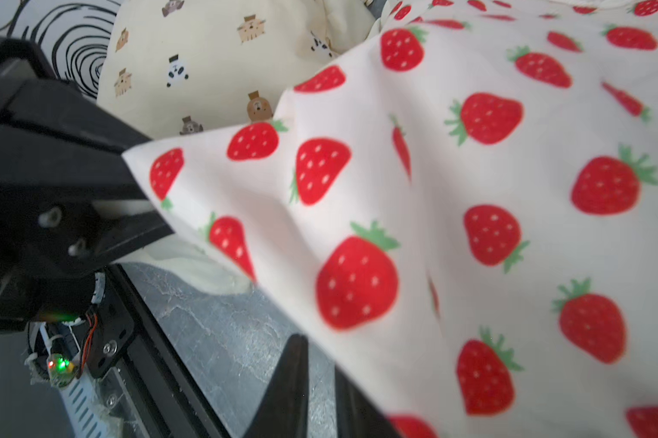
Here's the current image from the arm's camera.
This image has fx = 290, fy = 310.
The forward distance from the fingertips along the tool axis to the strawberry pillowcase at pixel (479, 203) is 21 millimeters.
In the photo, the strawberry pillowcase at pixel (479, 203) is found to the right of the gripper.
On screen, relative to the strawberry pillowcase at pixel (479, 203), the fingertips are lower.
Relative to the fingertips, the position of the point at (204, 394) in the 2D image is lower.
